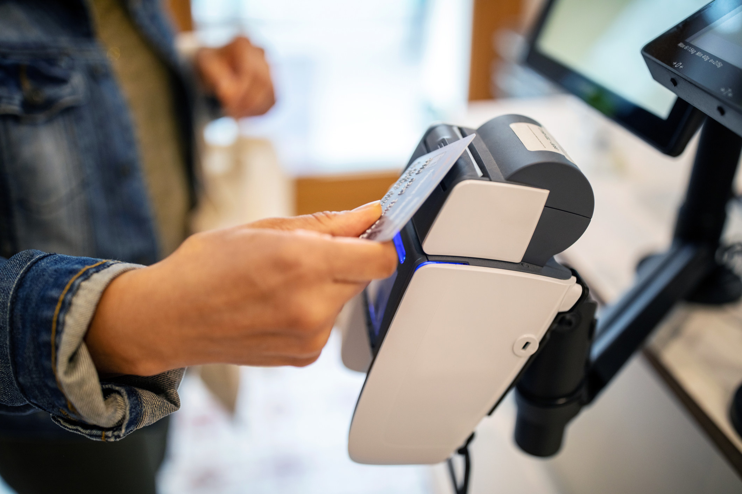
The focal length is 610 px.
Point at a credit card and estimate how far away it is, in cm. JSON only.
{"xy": [414, 189], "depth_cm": 31.1}
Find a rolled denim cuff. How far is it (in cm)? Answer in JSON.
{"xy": [66, 355], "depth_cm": 28.7}
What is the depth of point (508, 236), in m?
0.310
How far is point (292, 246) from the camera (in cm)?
27.3
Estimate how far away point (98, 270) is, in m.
0.303
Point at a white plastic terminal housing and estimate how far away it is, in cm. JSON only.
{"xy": [448, 357], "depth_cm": 34.3}
